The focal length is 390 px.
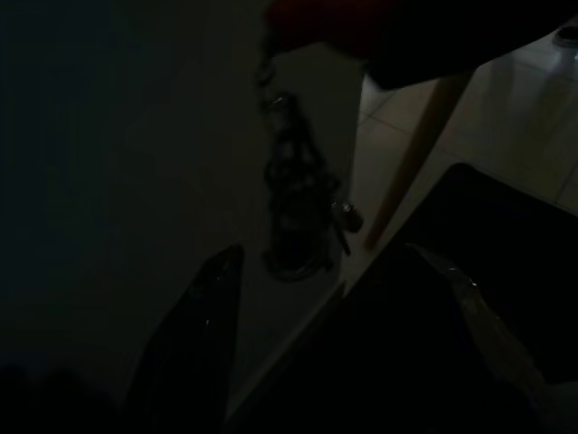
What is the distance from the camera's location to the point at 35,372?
0.335 m

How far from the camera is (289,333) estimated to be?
87.9cm

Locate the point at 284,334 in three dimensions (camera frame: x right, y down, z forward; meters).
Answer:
(-0.011, 0.265, 0.868)

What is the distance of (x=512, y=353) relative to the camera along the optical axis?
0.068 meters

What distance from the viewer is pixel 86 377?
0.390m

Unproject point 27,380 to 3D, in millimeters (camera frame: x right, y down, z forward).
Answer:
(-226, 141, 332)

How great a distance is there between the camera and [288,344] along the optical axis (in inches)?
34.37

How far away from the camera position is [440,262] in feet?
0.288

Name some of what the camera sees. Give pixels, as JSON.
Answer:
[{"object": "keys", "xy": [300, 197]}]

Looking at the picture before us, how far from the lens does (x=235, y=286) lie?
0.335ft

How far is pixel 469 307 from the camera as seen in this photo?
0.245 feet
